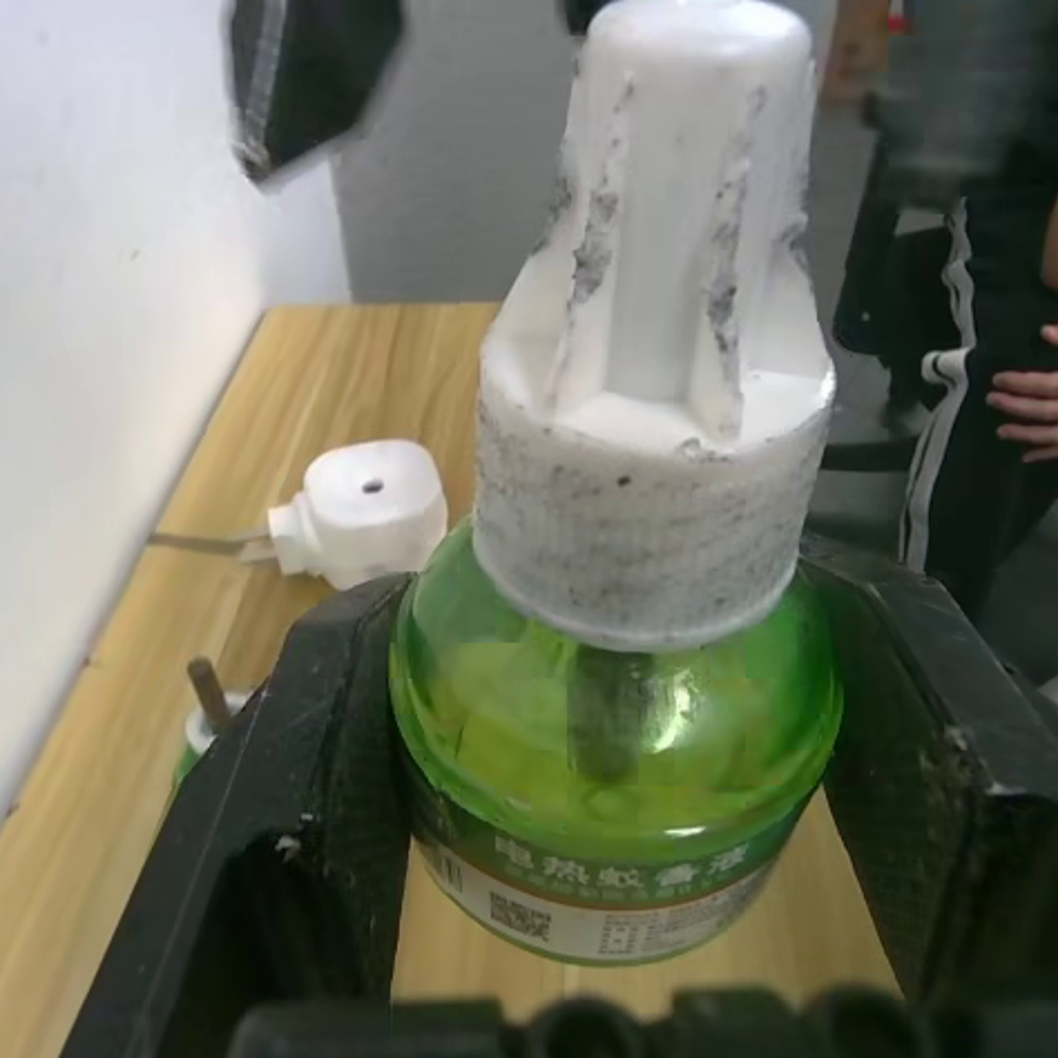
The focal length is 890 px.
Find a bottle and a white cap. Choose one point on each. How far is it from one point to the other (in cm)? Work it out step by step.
Bottle: pixel (617, 681), depth: about 6.7 cm
White cap: pixel (657, 369), depth: about 5.9 cm
Difference in the image plane: about 2.2 cm
Depth difference = 6.7 - 5.9 = 0.8 cm
Distance = sqrt(difference in the image plane^2 + depth difference^2) = sqrt(2.2^2 + 0.8^2) = 2.3 cm
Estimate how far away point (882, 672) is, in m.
0.072
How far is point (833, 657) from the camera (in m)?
0.077
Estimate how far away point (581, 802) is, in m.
0.068
